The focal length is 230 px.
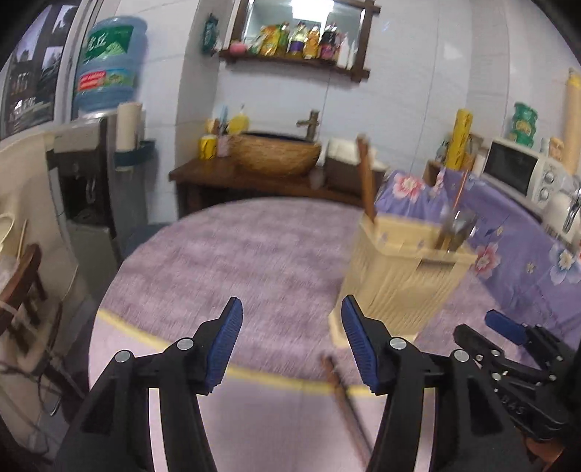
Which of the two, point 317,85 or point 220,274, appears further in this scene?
point 317,85

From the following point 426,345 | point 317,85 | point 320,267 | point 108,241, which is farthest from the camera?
point 317,85

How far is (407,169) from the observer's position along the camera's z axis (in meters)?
1.201

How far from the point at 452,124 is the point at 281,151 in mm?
1146

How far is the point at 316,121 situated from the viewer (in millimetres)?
1017

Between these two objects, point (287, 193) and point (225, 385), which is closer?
point (225, 385)

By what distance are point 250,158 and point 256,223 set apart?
0.405 meters

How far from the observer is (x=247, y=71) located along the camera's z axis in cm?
94.9

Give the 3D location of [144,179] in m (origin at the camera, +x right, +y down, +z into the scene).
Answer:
(-0.648, -0.254, 0.837)

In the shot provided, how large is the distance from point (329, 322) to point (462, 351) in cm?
24.5

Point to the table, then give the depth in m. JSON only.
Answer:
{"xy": [236, 261], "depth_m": 0.379}

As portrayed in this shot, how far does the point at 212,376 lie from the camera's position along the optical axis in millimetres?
67

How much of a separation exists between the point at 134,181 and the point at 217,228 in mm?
612

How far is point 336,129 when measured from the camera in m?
1.110

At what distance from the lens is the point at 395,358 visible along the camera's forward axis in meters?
0.068

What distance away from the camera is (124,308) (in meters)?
0.241

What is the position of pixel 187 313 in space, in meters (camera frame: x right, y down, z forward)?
(-0.137, 0.102, 0.266)

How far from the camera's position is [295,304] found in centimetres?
31.6
